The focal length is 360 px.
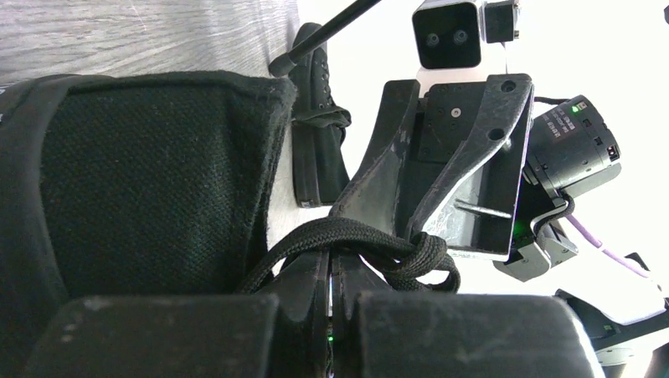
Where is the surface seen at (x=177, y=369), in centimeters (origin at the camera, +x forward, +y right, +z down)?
(3.0, -1.3, 1.5)

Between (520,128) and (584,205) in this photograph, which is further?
(584,205)

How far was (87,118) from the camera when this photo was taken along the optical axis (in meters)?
0.07

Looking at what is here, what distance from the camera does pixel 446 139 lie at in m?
0.22

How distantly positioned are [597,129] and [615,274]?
0.20 m

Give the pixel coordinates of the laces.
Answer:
(373, 242)

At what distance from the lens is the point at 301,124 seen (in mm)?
439

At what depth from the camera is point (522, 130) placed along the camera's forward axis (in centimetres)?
18.9

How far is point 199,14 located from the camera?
211 mm

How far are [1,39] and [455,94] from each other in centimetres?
20.4

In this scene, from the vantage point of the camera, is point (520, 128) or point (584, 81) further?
point (584, 81)

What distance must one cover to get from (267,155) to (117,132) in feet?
0.09

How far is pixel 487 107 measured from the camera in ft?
0.61

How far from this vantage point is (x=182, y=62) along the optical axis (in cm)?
18.7

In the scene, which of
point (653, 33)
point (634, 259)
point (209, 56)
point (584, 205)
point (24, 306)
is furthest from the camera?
point (584, 205)

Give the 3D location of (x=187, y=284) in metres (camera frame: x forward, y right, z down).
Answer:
(0.077, -0.031, 0.020)

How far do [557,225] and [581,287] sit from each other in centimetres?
10.2

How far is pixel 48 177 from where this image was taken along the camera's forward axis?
64 millimetres
